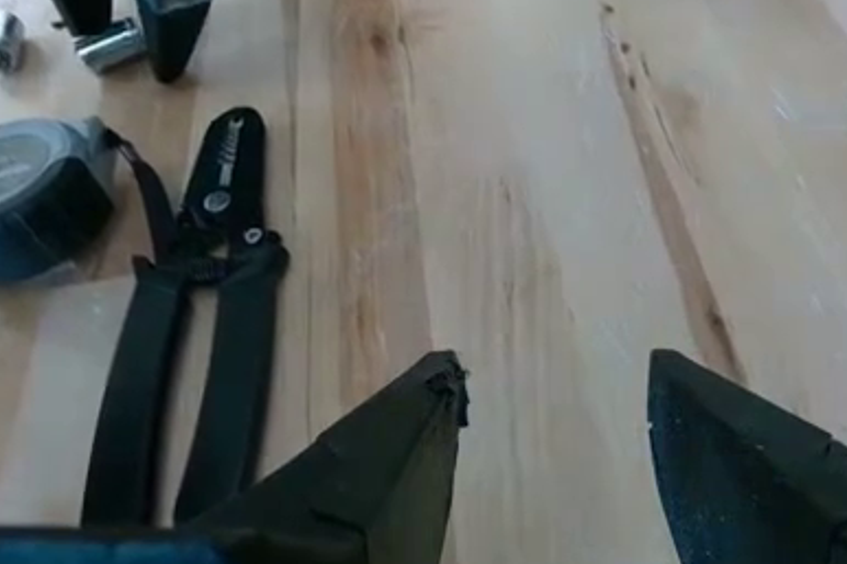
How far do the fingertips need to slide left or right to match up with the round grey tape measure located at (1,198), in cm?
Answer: 16.9 centimetres left
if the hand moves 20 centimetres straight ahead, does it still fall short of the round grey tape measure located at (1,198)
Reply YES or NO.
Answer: NO
